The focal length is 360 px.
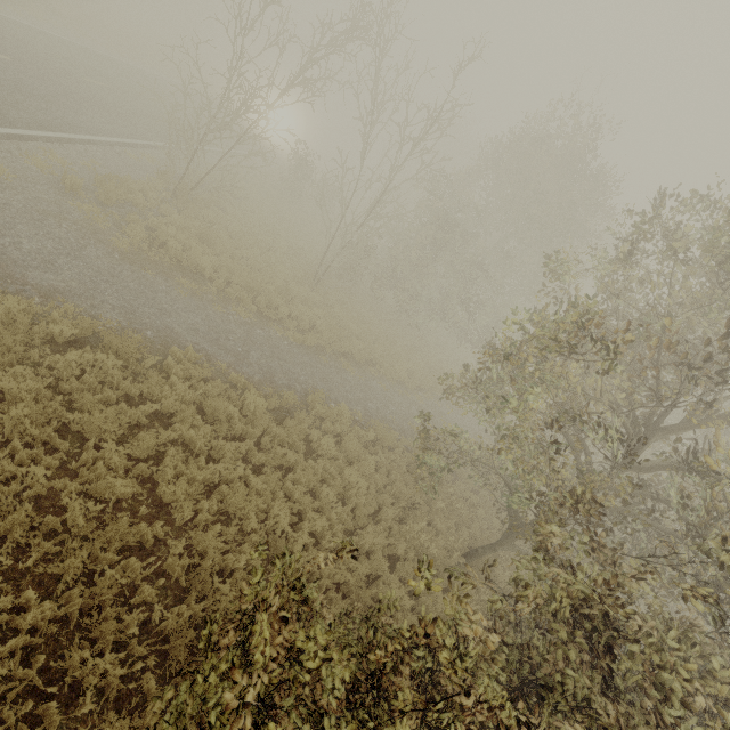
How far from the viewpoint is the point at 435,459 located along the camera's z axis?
965 centimetres

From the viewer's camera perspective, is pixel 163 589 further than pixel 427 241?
No

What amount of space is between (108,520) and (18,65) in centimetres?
1719

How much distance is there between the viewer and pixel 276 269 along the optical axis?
1551 centimetres

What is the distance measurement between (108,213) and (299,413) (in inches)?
335

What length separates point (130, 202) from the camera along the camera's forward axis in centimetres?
1239

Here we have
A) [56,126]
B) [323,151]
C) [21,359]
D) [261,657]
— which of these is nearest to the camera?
[261,657]

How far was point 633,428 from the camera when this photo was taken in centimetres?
857

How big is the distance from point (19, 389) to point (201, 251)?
7938 millimetres

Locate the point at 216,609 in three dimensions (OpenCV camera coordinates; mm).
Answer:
(-2361, 3880, 5789)

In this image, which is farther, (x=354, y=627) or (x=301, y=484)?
(x=301, y=484)

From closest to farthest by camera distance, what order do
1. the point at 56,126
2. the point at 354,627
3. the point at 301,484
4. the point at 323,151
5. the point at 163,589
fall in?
the point at 163,589 < the point at 354,627 < the point at 301,484 < the point at 56,126 < the point at 323,151

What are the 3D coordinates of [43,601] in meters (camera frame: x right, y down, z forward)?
(-4.21, 3.11, 4.79)

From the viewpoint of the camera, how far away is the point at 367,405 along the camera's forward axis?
1416 centimetres

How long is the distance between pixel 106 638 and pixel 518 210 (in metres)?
22.1

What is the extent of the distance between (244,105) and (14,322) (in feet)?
34.3

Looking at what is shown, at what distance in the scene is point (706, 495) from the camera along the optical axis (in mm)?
6215

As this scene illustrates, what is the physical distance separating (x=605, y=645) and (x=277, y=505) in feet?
19.5

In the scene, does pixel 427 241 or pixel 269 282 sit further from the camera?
pixel 427 241

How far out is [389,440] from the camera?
12328 mm

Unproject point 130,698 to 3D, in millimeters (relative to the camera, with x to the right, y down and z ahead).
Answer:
(-3080, 4385, 4797)

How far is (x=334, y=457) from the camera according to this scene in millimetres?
10727
